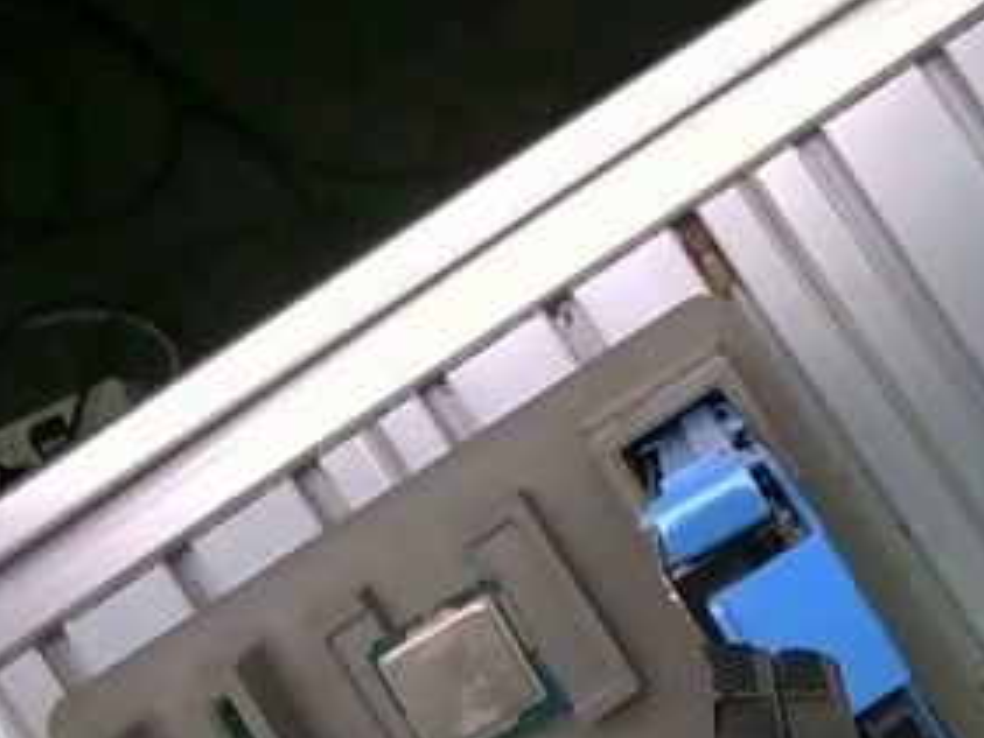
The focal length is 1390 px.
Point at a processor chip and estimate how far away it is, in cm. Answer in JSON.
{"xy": [463, 676], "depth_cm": 34.1}
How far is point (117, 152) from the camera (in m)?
1.192
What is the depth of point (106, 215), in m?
1.190
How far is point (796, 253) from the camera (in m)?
0.372
